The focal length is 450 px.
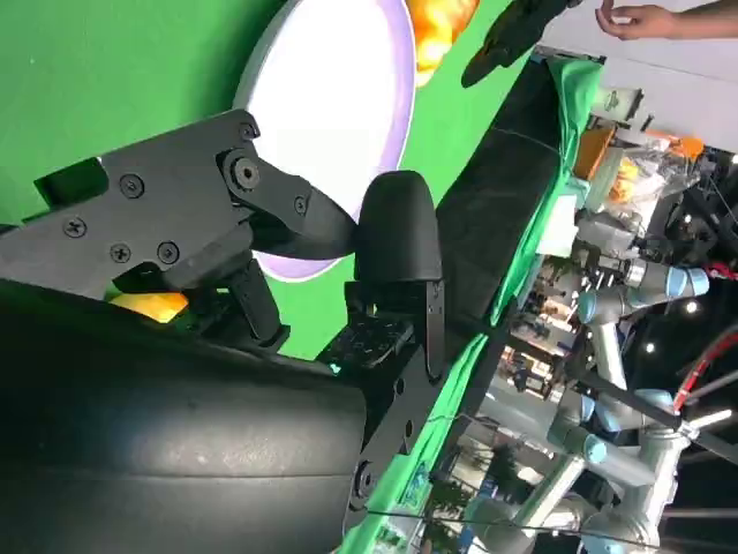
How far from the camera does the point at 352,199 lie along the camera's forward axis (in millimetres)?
356

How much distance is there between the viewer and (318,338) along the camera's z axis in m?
0.43

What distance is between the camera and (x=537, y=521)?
44.68 inches

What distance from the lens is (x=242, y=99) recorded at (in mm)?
207
